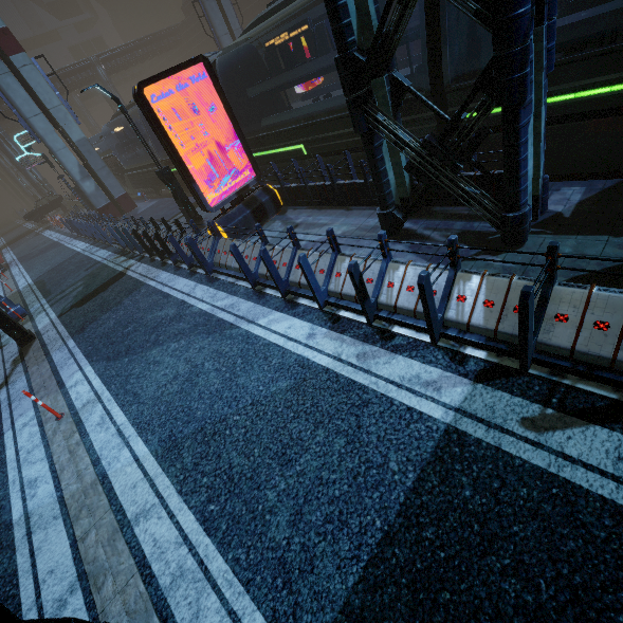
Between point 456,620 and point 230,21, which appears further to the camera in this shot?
point 230,21

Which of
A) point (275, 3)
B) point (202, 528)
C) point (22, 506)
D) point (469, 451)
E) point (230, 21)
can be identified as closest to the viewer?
point (469, 451)

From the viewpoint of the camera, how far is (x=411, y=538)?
3.49 meters

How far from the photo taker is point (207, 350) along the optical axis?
7.26m

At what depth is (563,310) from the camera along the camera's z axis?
163 inches

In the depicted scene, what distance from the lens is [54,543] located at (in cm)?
503

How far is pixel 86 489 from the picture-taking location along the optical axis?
219 inches

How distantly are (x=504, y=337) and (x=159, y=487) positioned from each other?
17.7ft

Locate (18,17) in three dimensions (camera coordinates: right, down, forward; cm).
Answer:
(-5468, -5488, 6126)

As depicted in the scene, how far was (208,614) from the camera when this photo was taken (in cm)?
364

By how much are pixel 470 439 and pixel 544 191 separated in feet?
16.0

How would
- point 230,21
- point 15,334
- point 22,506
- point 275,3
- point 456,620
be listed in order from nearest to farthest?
point 456,620 → point 22,506 → point 275,3 → point 15,334 → point 230,21

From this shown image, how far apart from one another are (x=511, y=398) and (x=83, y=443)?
290 inches

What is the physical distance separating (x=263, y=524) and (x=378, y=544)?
1.40m

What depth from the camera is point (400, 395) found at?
476cm

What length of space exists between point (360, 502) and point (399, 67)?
11489mm

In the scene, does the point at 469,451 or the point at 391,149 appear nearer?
the point at 469,451

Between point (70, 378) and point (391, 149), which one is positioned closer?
point (391, 149)

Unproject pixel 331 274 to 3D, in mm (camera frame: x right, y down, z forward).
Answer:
(392, -746, 6740)

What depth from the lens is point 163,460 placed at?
544 cm

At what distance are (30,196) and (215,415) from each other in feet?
205

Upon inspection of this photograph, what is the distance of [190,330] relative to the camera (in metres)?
8.14

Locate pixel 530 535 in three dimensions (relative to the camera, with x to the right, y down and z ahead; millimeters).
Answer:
(2013, 2062, 3189)
